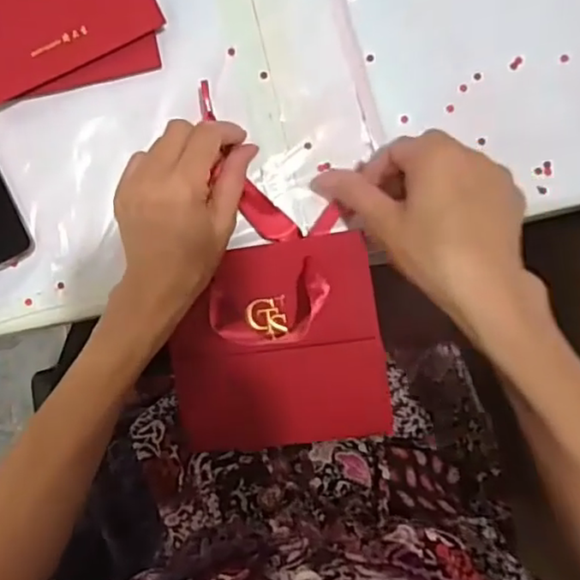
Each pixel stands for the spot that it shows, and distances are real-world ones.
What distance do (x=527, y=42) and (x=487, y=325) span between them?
0.213m

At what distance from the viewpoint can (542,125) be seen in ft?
1.497

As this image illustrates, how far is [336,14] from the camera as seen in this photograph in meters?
0.430

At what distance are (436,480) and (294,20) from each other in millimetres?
364

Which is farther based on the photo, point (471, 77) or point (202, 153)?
point (471, 77)

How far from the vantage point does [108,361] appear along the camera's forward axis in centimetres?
35.8

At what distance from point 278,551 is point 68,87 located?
320mm

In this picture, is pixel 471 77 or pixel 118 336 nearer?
pixel 118 336

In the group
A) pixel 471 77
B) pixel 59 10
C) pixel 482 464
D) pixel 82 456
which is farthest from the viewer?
pixel 482 464

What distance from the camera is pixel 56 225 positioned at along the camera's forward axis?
0.411 m

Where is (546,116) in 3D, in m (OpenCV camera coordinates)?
(0.163, -0.118, 0.457)

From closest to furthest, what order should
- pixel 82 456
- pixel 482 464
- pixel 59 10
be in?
pixel 82 456, pixel 59 10, pixel 482 464

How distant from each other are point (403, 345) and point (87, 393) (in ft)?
0.950

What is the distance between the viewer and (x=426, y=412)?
55.2cm

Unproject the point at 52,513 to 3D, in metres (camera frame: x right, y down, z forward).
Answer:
(-0.138, 0.129, 0.339)

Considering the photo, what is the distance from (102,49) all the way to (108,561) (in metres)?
0.351

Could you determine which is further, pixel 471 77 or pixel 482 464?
pixel 482 464

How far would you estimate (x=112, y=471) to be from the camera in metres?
0.468

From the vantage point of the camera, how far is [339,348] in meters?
0.411

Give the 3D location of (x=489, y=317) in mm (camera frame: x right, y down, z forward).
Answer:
(99, 13, 359)

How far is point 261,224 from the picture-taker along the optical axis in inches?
16.40

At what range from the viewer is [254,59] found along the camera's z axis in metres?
0.424

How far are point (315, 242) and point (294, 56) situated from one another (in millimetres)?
130
